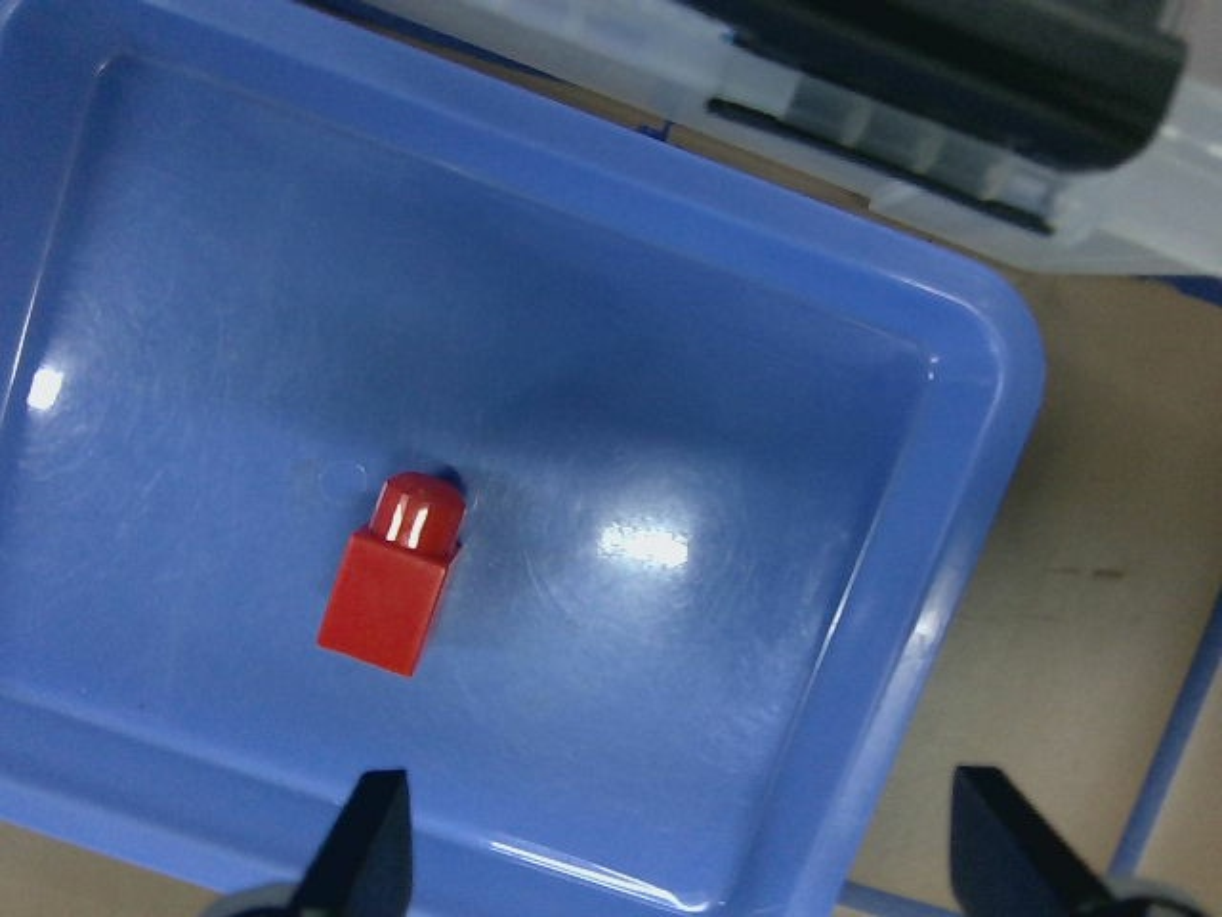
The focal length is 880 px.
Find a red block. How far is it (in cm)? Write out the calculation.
Pixel: (396, 562)
Endpoints: (363, 659), (425, 476)
Span in the image = sqrt((425 - 363)^2 + (659 - 476)^2) = 193 px
Real span: about 5.8 cm
Distance from the camera = focal length * real span / span in the image = 880 * 5.8 / 193 = 26.4 cm
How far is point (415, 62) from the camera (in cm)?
24.5
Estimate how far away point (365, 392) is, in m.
0.29
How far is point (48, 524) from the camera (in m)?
0.29
